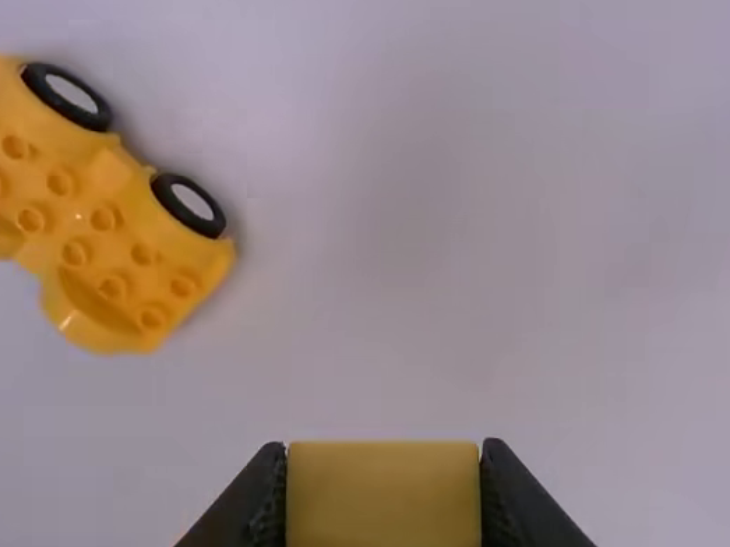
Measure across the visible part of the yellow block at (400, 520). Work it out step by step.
Actual size ≈ 3.0 cm
Edges: (286, 520), (479, 520)
Size in pixels = 479 − 286 = 193 px
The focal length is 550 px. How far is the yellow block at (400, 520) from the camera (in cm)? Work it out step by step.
Distance from the camera = focal length × actual size / size in pixels = 550 × 3.0 / 193 = 8.5 cm
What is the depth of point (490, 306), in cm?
20.5
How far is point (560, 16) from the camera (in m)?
0.173
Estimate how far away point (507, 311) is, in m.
0.205
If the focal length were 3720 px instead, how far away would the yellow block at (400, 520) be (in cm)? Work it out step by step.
Distance from the camera = focal length × actual size / size in pixels = 3720 × 3.0 / 193 = 57.8 cm
